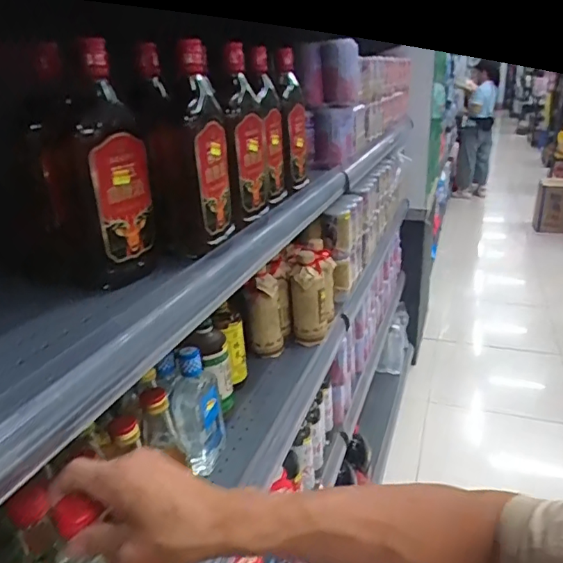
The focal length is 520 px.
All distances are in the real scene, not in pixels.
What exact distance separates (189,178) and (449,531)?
1.340 ft

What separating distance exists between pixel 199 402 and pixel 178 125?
38.8 centimetres

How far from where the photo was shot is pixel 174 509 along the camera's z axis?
13.37 inches

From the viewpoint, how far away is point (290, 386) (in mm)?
1016

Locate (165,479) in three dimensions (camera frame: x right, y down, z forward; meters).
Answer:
(-0.079, 0.135, 0.353)

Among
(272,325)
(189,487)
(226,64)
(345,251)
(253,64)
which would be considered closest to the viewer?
(189,487)

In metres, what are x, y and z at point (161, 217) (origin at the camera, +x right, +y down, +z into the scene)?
(-0.134, -0.071, 0.579)

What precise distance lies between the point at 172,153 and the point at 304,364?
0.610 meters

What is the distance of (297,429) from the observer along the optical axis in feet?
3.381

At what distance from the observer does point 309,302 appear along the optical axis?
41.37 inches

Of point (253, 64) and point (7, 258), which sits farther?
point (253, 64)

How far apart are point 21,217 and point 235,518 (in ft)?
1.152

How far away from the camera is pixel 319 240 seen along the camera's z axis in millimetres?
1138

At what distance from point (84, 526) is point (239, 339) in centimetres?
57.3

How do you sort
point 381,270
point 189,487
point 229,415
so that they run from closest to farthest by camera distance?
point 189,487
point 229,415
point 381,270

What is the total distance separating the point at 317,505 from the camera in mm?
359

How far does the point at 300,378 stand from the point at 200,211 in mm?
555

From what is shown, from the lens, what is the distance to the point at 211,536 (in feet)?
1.099

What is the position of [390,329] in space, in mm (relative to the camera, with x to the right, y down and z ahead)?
(445, 196, 2111)

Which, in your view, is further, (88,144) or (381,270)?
(381,270)

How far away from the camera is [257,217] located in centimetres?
68.7

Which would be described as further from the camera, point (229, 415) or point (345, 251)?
point (345, 251)

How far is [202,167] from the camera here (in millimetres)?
559
